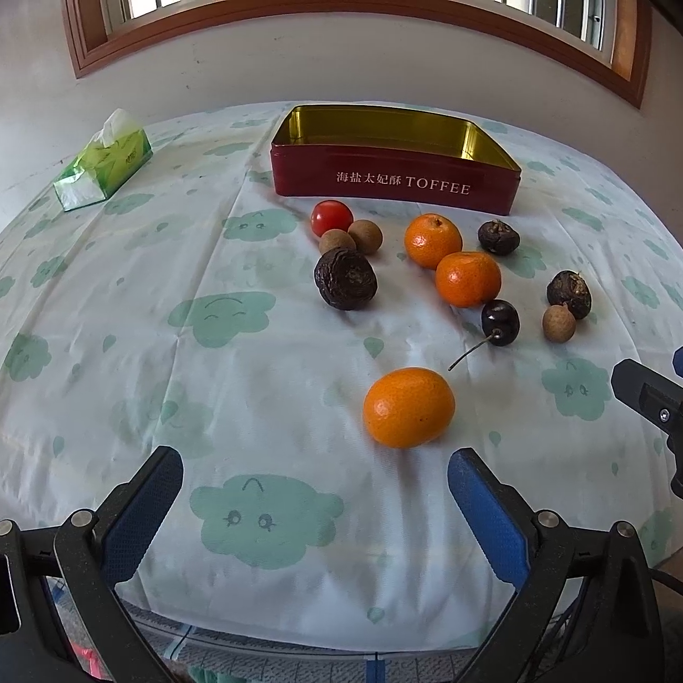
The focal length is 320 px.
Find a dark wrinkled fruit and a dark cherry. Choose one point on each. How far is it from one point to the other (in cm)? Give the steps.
Dark wrinkled fruit: at (343, 276), depth ≈ 17.8 cm
Dark cherry: at (501, 321), depth ≈ 16.2 cm
Offset across the image ≈ 9.4 cm
Depth offset = 17.8 - 16.2 = 1.6 cm
Straight-line distance = sqrt(offset across the image^2 + depth offset^2) = sqrt(9.4^2 + 1.6^2) = 9.5 cm
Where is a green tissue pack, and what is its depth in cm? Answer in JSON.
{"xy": [118, 150], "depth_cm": 31.2}
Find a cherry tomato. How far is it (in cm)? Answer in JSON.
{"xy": [332, 214], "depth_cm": 21.3}
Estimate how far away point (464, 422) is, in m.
0.151
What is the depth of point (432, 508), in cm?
12.9
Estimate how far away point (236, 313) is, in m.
0.197
